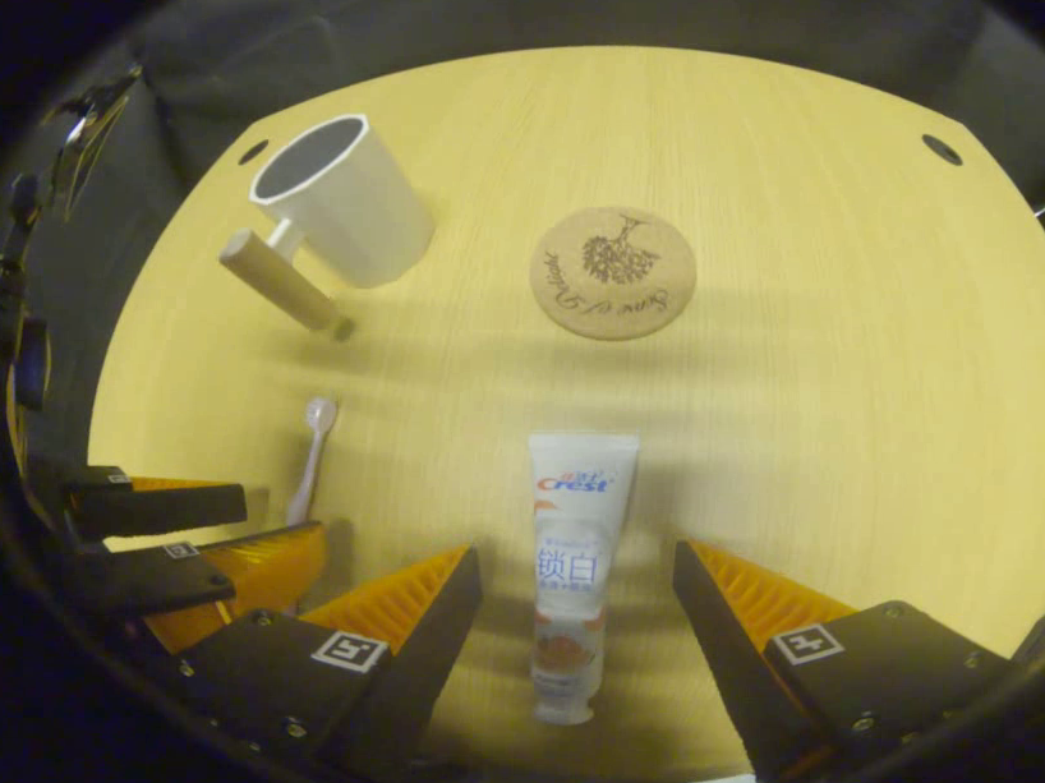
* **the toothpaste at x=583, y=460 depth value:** 17.3 centimeters
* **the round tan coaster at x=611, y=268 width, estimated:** 9.0 centimeters
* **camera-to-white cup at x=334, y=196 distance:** 14.9 centimeters
